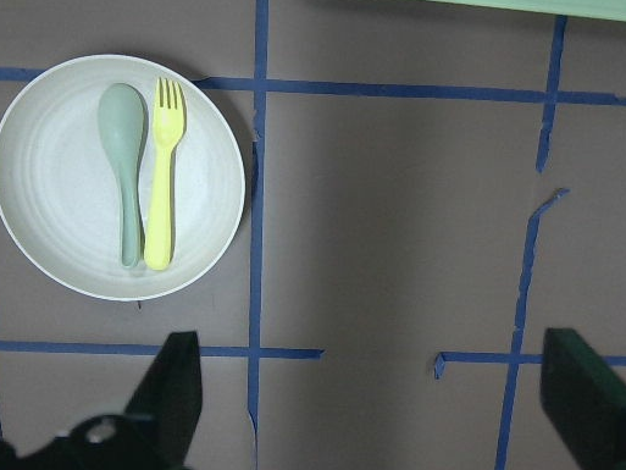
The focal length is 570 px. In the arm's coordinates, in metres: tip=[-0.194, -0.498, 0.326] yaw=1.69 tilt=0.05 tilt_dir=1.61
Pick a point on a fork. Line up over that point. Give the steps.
Fork: at (167, 104)
Going straight down, the gripper lands at: (331, 170)
Gap right in the picture ≈ -0.127 m
Gap up in the picture ≈ 0.059 m
Picture right, in the arm's axes = (cos(yaw), sin(yaw)) = (cos(1.69), sin(1.69)) = (-0.119, 0.993)
Picture up, in the arm's axes = (-sin(yaw), cos(yaw)) = (-0.993, -0.119)
Move = gap right * picture right + gap up * picture up = -0.127 * (-0.119, 0.993) + 0.059 * (-0.993, -0.119) = (-0.043, -0.133) m
New position = tip + move = (-0.194, -0.498) + (-0.043, -0.133) = (-0.237, -0.631) m
Length of the move = sqrt((-0.043)^2 + (-0.133)^2) = 0.140 m
Lined up already (within 0.02 m)? 0.140 >= 0.02, so no
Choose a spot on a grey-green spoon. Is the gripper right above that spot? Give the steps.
Grey-green spoon: at (121, 109)
Going straight down, the gripper lands at: (331, 170)
Gap right in the picture ≈ -0.163 m
Gap up in the picture ≈ 0.055 m
Picture right, in the arm's axes = (cos(yaw), sin(yaw)) = (cos(1.69), sin(1.69)) = (-0.119, 0.993)
Picture up, in the arm's axes = (-sin(yaw), cos(yaw)) = (-0.993, -0.119)
Move = gap right * picture right + gap up * picture up = -0.163 * (-0.119, 0.993) + 0.055 * (-0.993, -0.119) = (-0.035, -0.168) m
New position = tip + move = (-0.194, -0.498) + (-0.035, -0.168) = (-0.229, -0.666) m
Length of the move = sqrt((-0.035)^2 + (-0.168)^2) = 0.172 m
Lined up (within 0.02 m)? 0.172 >= 0.02, so no
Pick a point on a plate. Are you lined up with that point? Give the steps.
Plate: at (54, 182)
Going straight down, the gripper lands at: (331, 170)
Gap right in the picture ≈ -0.228 m
Gap up in the picture ≈ -0.003 m
Picture right, in the arm's axes = (cos(yaw), sin(yaw)) = (cos(1.69), sin(1.69)) = (-0.119, 0.993)
Picture up, in the arm's axes = (-sin(yaw), cos(yaw)) = (-0.993, -0.119)
Move = gap right * picture right + gap up * picture up = -0.228 * (-0.119, 0.993) + (-0.003) * (-0.993, -0.119) = (0.030, -0.226) m
New position = tip + move = (-0.194, -0.498) + (0.030, -0.226) = (-0.164, -0.724) m
Length of the move = sqrt(0.030^2 + (-0.226)^2) = 0.228 m
Lined up (within 0.02 m)? 0.228 >= 0.02, so no
